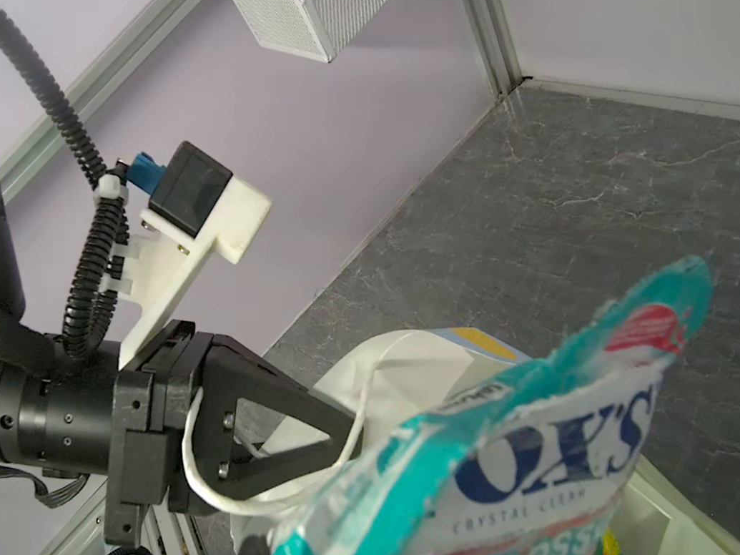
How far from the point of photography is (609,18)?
0.634m

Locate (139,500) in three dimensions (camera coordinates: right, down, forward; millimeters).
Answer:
(-85, 77, 161)

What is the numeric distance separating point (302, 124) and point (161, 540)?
0.529 metres

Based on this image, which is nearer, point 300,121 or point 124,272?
point 124,272

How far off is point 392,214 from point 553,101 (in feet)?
0.800

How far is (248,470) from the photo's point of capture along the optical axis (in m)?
0.202

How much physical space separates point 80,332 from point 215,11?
44.8 cm

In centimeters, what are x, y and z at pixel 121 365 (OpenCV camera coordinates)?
(-10.0, 3.3, 17.6)

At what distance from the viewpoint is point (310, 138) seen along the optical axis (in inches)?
24.88

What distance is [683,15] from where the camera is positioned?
22.64 inches

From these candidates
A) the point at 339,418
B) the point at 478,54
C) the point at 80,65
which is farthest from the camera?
the point at 478,54

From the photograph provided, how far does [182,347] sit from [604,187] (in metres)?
0.528

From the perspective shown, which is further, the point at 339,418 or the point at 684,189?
the point at 684,189

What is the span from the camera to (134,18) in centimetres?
45.1

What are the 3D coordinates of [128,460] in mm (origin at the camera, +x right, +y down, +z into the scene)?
(-88, 63, 159)

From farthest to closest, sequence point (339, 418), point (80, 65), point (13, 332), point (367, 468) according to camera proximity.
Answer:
point (80, 65) > point (339, 418) > point (13, 332) > point (367, 468)

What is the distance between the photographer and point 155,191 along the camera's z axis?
0.182 meters

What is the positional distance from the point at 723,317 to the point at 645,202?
139mm

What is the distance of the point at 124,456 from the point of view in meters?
0.159

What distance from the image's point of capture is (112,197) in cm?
17.5

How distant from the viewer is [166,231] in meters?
0.182

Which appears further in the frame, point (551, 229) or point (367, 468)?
point (551, 229)

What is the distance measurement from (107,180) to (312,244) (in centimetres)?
51.9
